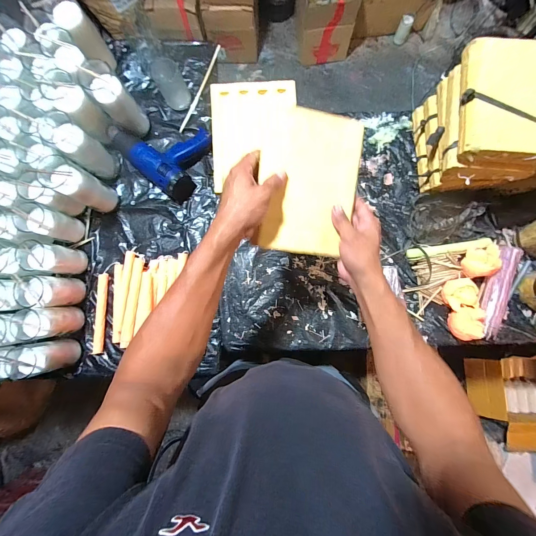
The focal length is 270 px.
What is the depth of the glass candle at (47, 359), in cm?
58.7
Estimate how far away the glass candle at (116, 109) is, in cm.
64.1
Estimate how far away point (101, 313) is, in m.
0.644
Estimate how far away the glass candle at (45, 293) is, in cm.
61.3
